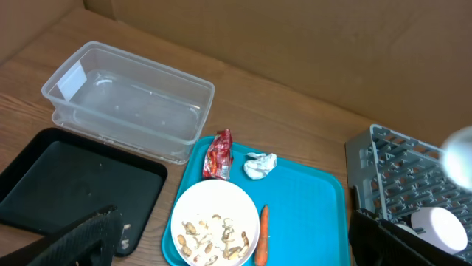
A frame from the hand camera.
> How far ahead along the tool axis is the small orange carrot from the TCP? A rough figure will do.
27 centimeters
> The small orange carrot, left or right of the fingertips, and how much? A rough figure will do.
right: 5 centimeters
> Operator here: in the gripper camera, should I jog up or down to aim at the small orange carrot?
down
